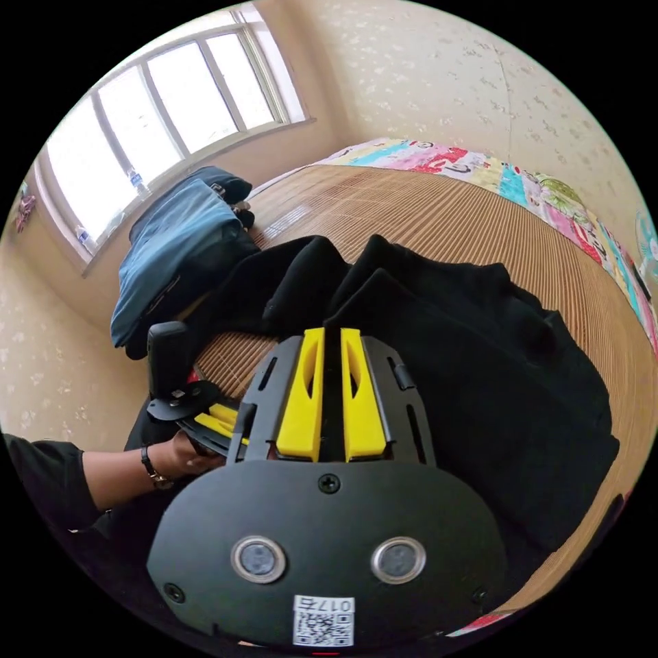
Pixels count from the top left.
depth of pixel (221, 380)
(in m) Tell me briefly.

About 0.290 metres from the camera.

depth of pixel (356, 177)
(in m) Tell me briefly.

About 0.586 metres from the camera.

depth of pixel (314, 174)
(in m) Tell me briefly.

About 0.716 metres from the camera.

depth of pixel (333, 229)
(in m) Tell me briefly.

About 0.407 metres from the camera.

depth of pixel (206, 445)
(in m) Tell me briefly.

About 0.156 metres from the camera.

